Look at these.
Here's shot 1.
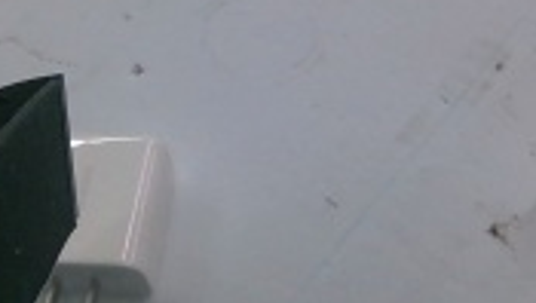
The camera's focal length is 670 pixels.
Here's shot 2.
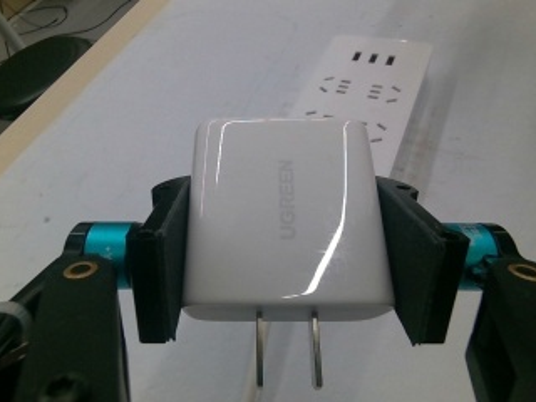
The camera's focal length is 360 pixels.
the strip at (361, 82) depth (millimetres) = 298
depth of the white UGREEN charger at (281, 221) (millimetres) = 92
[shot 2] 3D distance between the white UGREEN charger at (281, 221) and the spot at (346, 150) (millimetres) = 28
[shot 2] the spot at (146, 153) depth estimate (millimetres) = 330
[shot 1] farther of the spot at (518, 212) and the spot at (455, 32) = spot at (455, 32)
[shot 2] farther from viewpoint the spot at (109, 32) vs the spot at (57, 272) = spot at (109, 32)
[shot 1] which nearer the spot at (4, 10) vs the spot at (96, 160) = spot at (96, 160)
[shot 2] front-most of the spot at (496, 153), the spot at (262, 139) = spot at (262, 139)
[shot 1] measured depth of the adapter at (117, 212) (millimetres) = 213
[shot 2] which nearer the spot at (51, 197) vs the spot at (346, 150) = spot at (346, 150)
